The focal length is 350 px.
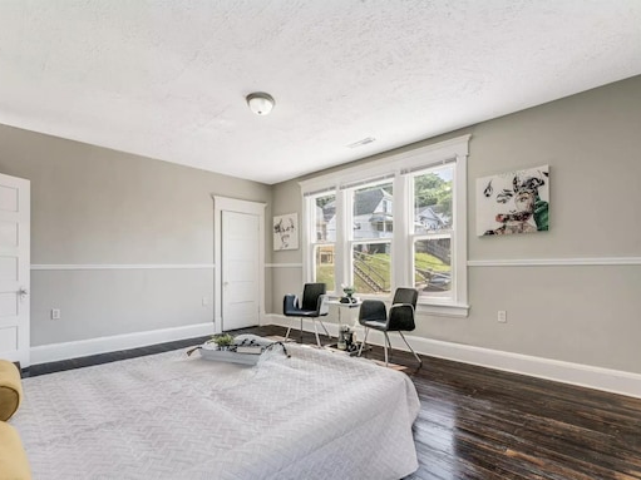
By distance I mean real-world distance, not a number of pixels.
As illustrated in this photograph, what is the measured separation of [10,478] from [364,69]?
9.06 ft

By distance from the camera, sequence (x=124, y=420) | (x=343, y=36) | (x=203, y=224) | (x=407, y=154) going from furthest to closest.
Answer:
(x=203, y=224) > (x=407, y=154) > (x=343, y=36) > (x=124, y=420)

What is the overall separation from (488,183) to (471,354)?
1750 millimetres

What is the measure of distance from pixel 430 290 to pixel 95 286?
3.95 m

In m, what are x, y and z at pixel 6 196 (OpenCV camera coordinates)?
(-2.96, -0.41, 3.12)

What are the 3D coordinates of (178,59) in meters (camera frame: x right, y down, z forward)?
(-0.99, -1.26, 2.37)

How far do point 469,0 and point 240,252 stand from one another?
446 centimetres

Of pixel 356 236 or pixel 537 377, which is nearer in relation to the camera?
pixel 537 377

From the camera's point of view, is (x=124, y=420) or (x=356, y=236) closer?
(x=124, y=420)

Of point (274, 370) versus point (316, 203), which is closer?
point (274, 370)

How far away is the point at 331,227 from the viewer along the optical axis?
5.29m

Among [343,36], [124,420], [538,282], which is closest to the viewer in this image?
[124,420]

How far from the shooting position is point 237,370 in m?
1.77

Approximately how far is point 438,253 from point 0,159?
4769mm

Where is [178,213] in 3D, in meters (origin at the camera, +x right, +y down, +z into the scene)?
(-2.01, -0.37, 4.78)

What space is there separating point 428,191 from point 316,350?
2.81 meters

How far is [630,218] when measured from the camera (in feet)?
9.51

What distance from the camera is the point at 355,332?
414cm

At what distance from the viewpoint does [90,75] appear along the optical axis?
8.27 feet

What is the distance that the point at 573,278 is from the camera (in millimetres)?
3145

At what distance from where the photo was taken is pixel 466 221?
12.4 feet

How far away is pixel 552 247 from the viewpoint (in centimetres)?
326

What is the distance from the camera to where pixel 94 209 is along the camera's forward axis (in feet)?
13.1
